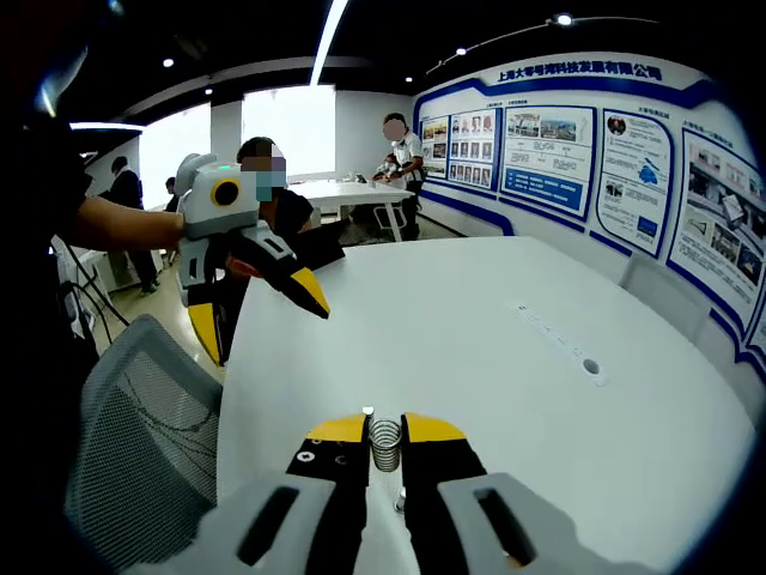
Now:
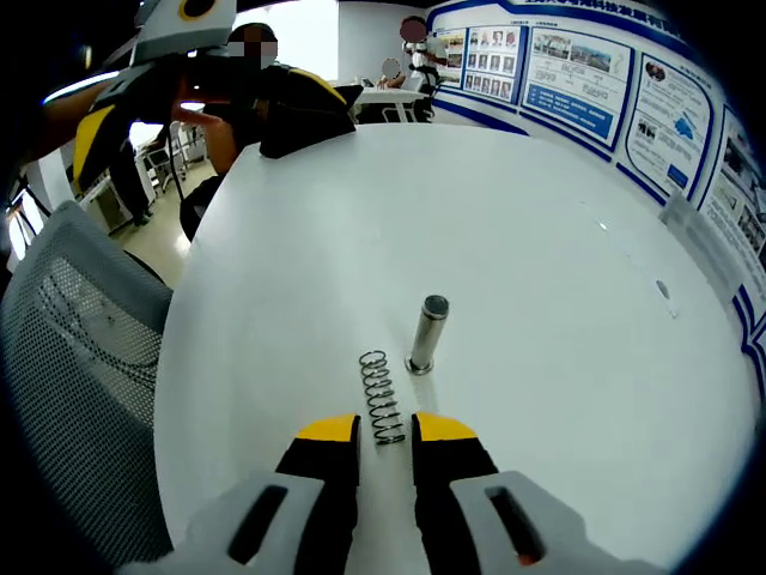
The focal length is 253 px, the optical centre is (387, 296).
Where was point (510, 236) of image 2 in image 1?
[442, 357]
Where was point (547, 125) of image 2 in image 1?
[524, 207]
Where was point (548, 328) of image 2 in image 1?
[453, 417]
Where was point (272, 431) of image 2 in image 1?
hidden
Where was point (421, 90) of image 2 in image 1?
[408, 188]
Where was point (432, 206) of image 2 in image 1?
[391, 339]
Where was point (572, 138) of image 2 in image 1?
[547, 216]
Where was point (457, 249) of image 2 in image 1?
[402, 371]
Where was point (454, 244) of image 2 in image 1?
[400, 368]
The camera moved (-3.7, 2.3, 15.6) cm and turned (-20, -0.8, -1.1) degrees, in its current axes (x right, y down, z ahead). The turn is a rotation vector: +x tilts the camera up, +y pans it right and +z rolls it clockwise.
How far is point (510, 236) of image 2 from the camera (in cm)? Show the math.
Match in image 1: (442, 357)
Lens distortion: too large to triangulate
Estimated depth ≈ 23.5 cm
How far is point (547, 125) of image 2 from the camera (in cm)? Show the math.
Match in image 1: (524, 207)
Lens distortion: too large to triangulate
Estimated depth ≈ 162.7 cm
